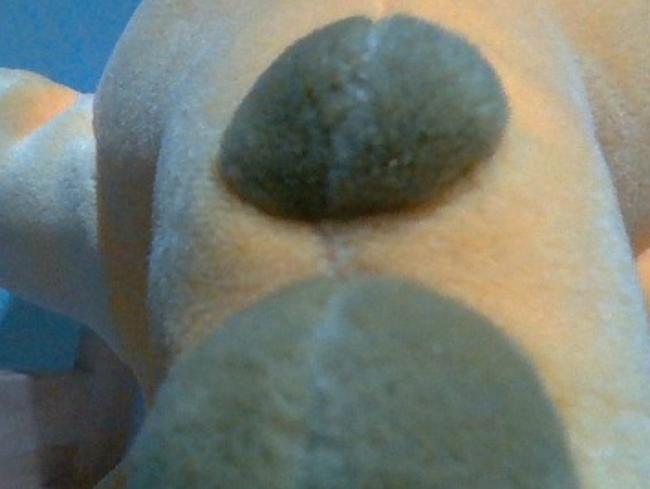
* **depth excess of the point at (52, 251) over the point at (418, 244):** 5.9 cm
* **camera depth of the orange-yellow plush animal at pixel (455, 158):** 6.5 cm
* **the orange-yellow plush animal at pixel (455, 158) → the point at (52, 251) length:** 8.3 cm
